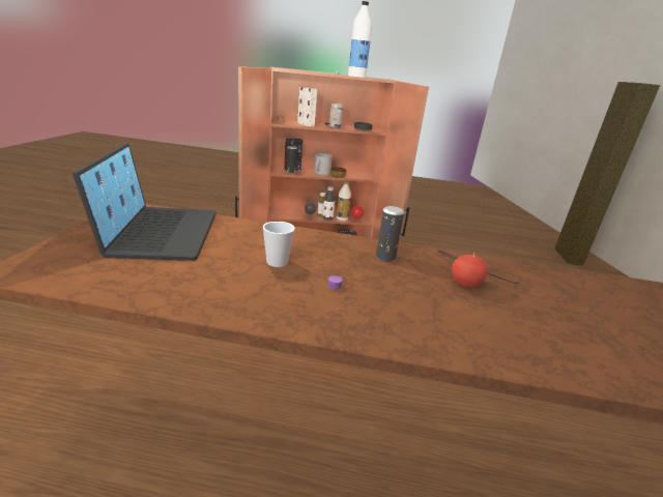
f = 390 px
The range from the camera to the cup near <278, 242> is 884 mm.
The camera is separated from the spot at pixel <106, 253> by 877 mm.
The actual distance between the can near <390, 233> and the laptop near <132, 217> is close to 678 mm.
